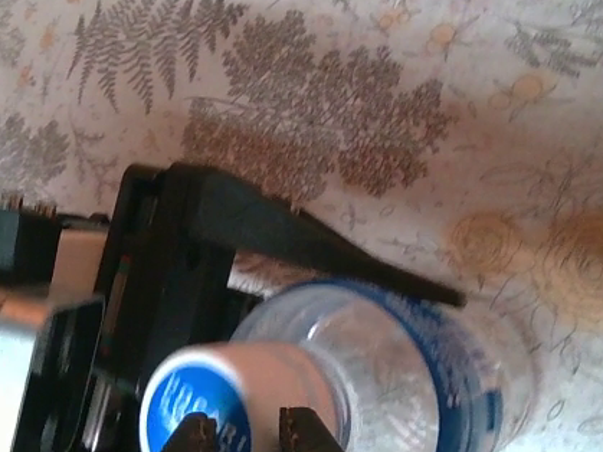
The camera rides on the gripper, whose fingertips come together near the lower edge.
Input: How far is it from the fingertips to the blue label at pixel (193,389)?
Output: Roughly 1.3 centimetres.
